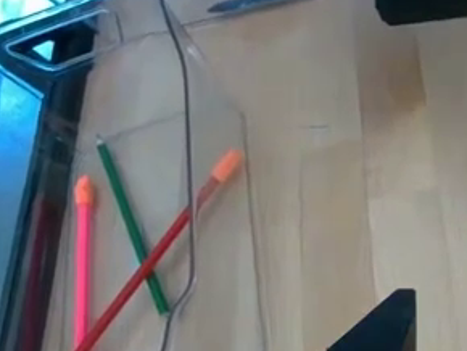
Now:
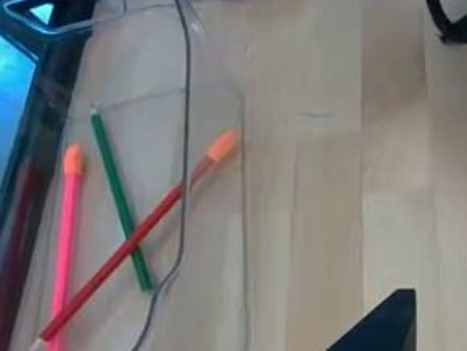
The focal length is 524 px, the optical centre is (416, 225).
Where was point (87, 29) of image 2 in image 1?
[88, 62]
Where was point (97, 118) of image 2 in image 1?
[103, 147]
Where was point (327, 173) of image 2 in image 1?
[331, 183]
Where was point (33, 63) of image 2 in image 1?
[38, 101]
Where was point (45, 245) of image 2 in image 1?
[63, 277]
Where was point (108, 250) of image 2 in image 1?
[124, 276]
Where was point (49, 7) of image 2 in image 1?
[50, 44]
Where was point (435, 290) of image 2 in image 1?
[448, 292]
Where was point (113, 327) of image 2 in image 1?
out of view
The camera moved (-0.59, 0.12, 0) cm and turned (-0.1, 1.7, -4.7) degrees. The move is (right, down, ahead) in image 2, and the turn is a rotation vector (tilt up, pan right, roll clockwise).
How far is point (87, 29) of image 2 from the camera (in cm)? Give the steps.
Match in image 1: (88, 62)
Lens distortion: small
With the camera's turn undone = (88, 62) rotated by (0.1, -1.7, 4.7) degrees = (81, 30)
Shift in x = 81 - 87 = -6 px, too small to triangulate
Depth ~ 44.4 cm
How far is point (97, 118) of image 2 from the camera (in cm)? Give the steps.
Match in image 1: (103, 147)
Lens distortion: small
With the camera's turn undone = (103, 147) rotated by (0.1, -1.7, 4.7) degrees = (89, 118)
Shift in x = 89 - 97 = -8 px, too small to triangulate
Depth ~ 39.9 cm
